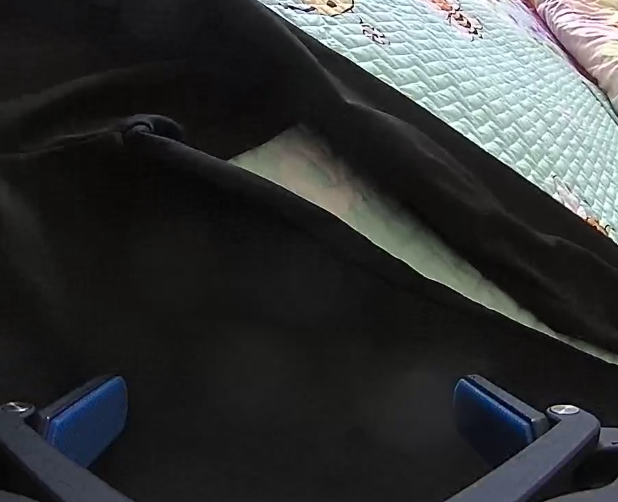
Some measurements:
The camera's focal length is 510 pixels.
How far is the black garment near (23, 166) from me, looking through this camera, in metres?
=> Depth: 0.159 metres.
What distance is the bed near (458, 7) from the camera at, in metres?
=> Estimated at 0.692 metres.
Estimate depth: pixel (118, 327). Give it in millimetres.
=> It's roughly 155 millimetres from the lens.
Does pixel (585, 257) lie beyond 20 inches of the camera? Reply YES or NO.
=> NO
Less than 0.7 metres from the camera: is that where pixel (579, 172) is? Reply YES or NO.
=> YES
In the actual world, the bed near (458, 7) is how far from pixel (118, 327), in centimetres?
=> 72.2 centimetres or so.
